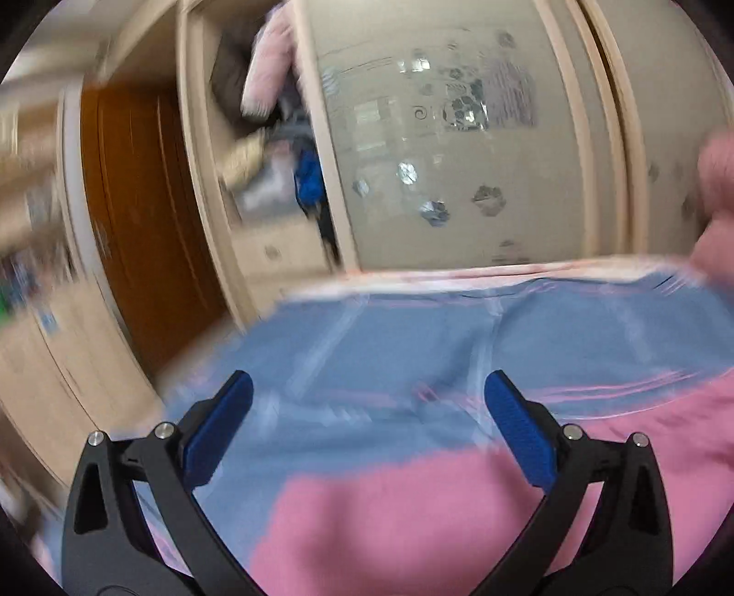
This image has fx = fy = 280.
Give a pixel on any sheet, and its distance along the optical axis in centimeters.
(413, 339), 47.5 cm
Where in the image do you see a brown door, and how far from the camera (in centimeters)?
(147, 220), 132.7 cm
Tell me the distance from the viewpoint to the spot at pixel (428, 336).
47.6 cm
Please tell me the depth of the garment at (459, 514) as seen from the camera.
17.7 cm
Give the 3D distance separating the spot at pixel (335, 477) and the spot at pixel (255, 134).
113.5 cm
